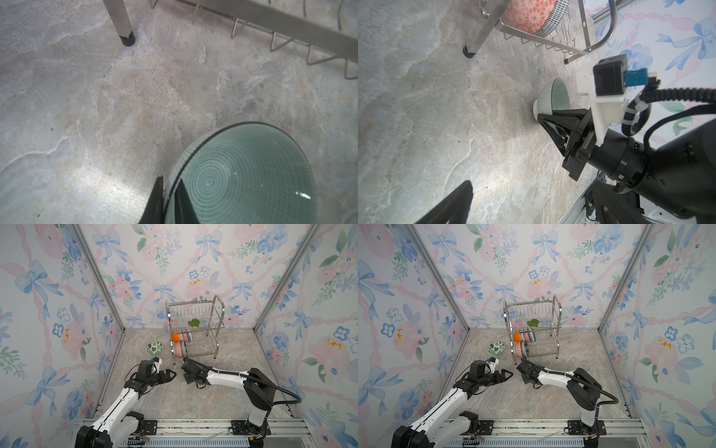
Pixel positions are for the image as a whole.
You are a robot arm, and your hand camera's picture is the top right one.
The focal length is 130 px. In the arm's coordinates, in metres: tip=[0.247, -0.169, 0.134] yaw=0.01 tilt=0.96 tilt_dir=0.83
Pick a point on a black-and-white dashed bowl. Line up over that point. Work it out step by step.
Black-and-white dashed bowl: pixel (557, 17)
Where the gripper would land: (472, 164)
Error right in the picture: about 0.051 m
Error up in the picture: about 0.181 m
Picture right, in the arm's axes = (cos(yaw), sin(yaw)) = (cos(0.01), sin(0.01)) = (1.000, 0.010)
Picture up, in the arm's axes = (-sin(yaw), cos(yaw)) = (-0.010, 1.000)
Move = error right * picture right + error up * picture up = 0.051 * (1.000, 0.010) + 0.181 * (-0.010, 1.000) = (0.049, 0.182) m
Target = tip + move = (0.247, -0.169) + (0.049, 0.182) = (0.296, 0.013) m
Distance to move = sqrt(0.049^2 + 0.182^2) = 0.188 m
Lined up before moving (within 0.02 m)? 0.188 >= 0.02, so no
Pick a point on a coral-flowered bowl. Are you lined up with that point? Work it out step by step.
Coral-flowered bowl: pixel (528, 15)
Where the gripper would land: (472, 164)
Error right in the picture: about 0.014 m
Error up in the picture: about 0.168 m
Picture right, in the arm's axes = (cos(yaw), sin(yaw)) = (cos(0.01), sin(0.01)) = (1.000, 0.010)
Picture up, in the arm's axes = (-sin(yaw), cos(yaw)) = (-0.010, 1.000)
Move = error right * picture right + error up * picture up = 0.014 * (1.000, 0.010) + 0.168 * (-0.010, 1.000) = (0.012, 0.168) m
Target = tip + move = (0.247, -0.169) + (0.012, 0.168) = (0.259, -0.001) m
Distance to move = sqrt(0.012^2 + 0.168^2) = 0.168 m
Lined up (within 0.02 m)? 0.168 >= 0.02, so no
